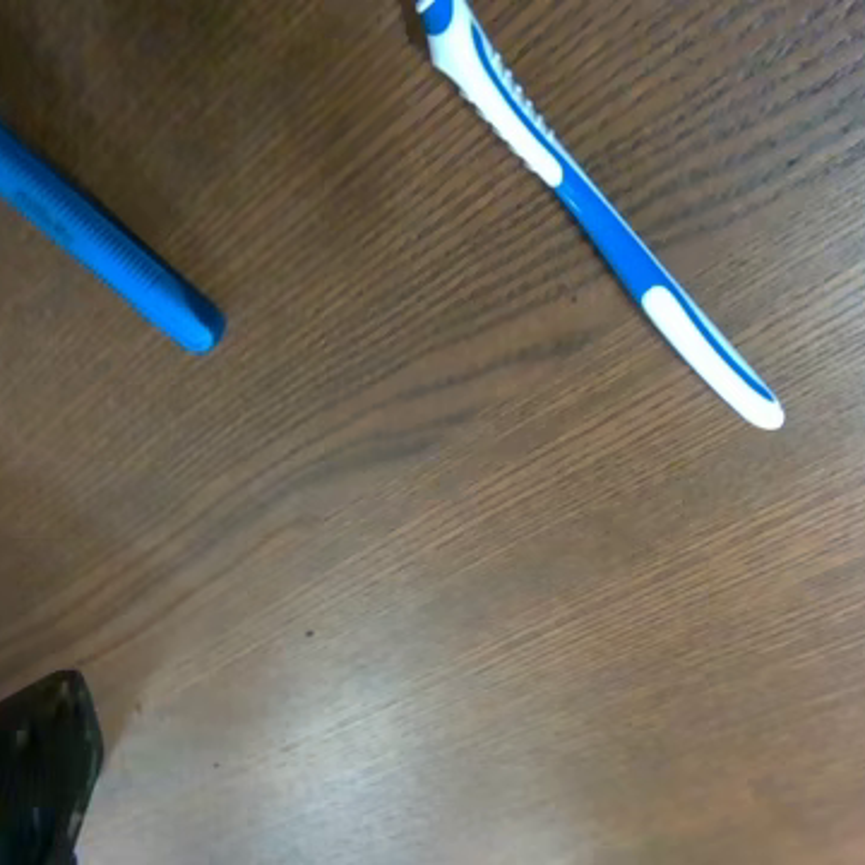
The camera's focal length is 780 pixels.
To give the blue razor @ (171,303) more sideways clearance from the blue-and-white toothbrush @ (464,56), which way should the blue razor @ (171,303) be slid in the image, right or left? left
If the blue razor @ (171,303) slid into the blue-and-white toothbrush @ (464,56), which way would the blue-and-white toothbrush @ (464,56) get knocked from the camera's view, left or right? right
